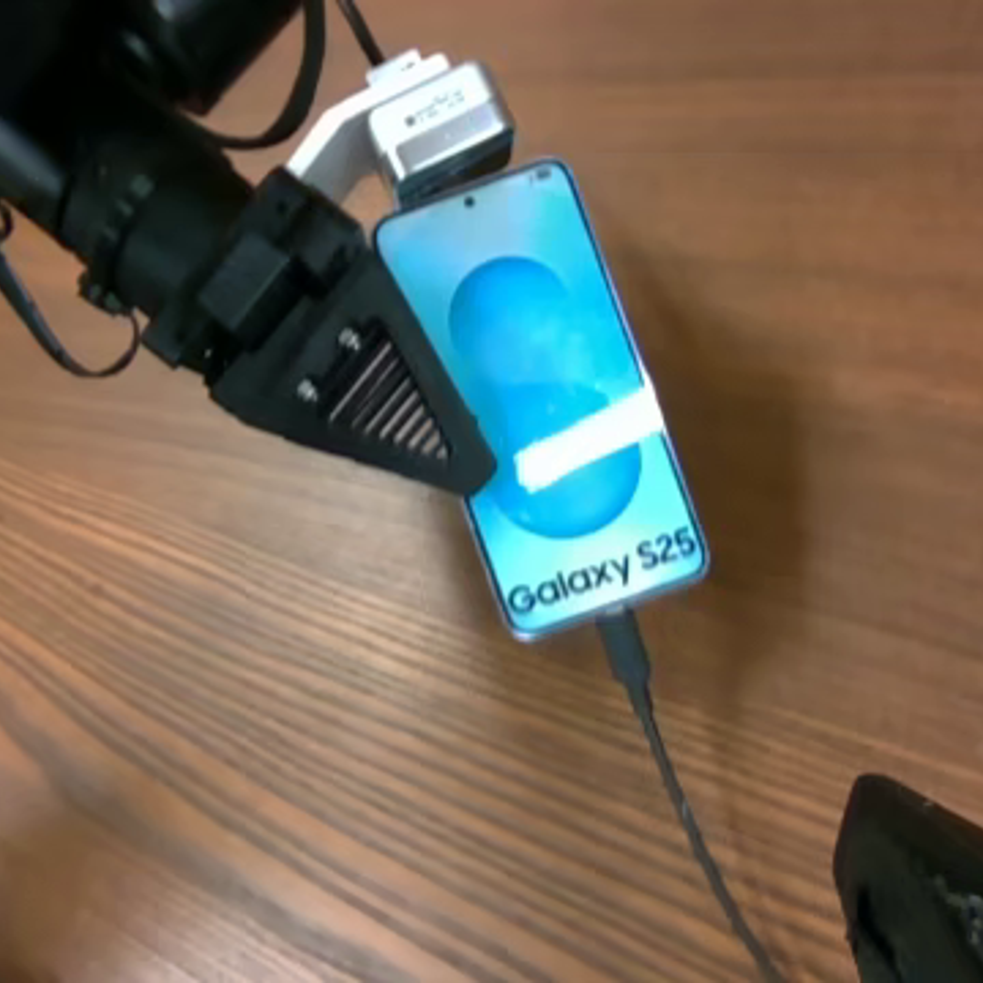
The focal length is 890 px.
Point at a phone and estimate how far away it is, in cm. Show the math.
Position in the image: (580, 517)
Edges: (470, 185), (613, 607)
Size in the image = sqrt((613 - 470)**2 + (607 - 185)**2) = 446 px
Physical size ~ 13.9 cm
Distance from the camera = focal length * physical size / size in the image = 890 * 13.9 / 446 = 27.7 cm
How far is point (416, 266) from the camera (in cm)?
28.0
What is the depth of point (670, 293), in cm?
38.2
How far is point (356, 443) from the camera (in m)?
0.25
